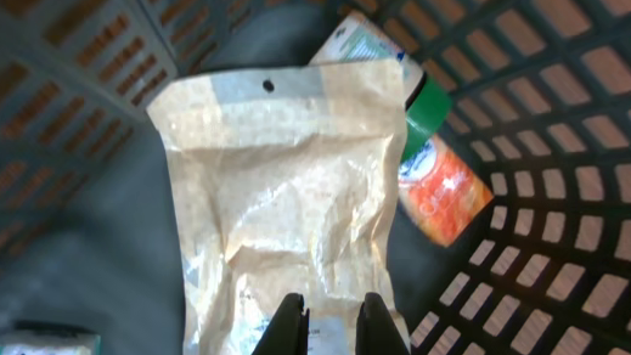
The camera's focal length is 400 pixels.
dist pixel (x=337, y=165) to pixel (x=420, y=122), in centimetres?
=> 5.6
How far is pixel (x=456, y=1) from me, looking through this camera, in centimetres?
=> 19.8
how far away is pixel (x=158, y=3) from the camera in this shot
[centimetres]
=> 16.8
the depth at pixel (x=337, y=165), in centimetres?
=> 22.3
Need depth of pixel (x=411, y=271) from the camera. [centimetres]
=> 29.8
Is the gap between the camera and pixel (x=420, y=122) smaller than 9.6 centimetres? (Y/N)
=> N
